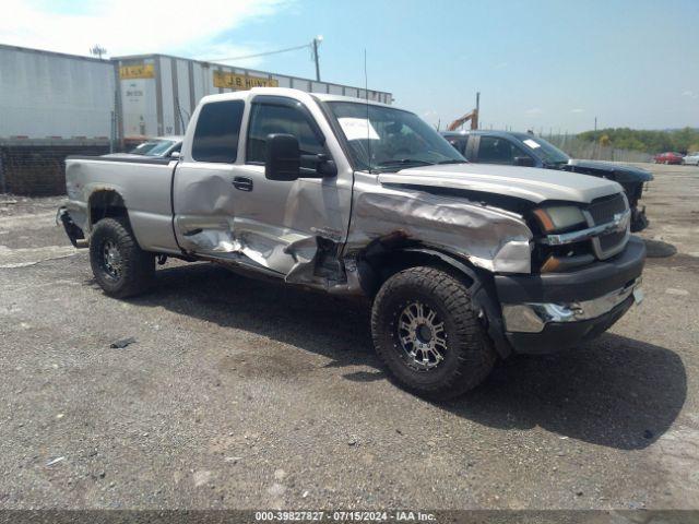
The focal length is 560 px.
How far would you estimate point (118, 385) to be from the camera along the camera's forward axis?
385 centimetres

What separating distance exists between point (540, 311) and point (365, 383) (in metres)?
1.35

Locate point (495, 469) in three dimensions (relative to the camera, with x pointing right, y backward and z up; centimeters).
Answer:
(76, -293, -109)

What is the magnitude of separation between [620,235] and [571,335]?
0.99 m

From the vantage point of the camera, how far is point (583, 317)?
3186 millimetres

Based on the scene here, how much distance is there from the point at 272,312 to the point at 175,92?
1328cm

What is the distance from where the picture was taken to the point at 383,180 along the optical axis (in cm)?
378

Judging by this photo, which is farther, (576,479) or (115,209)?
(115,209)

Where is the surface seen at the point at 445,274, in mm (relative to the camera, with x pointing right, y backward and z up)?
(594, -3477, -78)

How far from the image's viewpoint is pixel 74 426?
10.9 feet

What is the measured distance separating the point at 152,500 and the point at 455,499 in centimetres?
145

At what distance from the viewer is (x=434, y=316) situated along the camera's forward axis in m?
3.53

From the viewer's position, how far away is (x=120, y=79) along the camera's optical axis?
16.5 m

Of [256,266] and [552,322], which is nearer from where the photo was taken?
[552,322]

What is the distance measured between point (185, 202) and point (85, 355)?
153 cm

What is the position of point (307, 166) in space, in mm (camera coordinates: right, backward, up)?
(-314, -4184, 715)

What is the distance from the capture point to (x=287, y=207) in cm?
429

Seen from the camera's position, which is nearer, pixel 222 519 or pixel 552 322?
pixel 222 519

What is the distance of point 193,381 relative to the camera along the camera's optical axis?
12.9ft

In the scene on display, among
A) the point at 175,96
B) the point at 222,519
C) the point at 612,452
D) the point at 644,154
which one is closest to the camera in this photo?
the point at 222,519

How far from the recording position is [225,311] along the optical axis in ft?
18.1

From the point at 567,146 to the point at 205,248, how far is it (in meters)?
37.1

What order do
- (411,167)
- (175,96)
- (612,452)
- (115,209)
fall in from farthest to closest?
(175,96) → (115,209) → (411,167) → (612,452)
